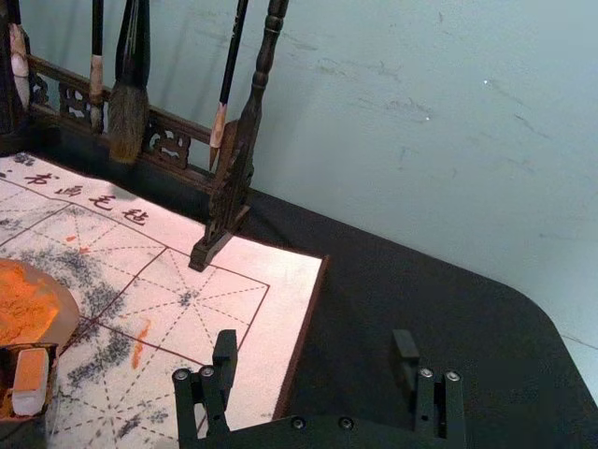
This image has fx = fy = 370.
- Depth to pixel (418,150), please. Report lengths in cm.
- The camera is 40.7 centimeters from pixel (418,150).
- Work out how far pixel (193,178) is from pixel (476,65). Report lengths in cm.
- Just about 29.5 centimeters.
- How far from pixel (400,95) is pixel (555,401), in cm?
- Approximately 32.0 centimeters.
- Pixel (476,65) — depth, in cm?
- Approximately 35.9 centimeters.
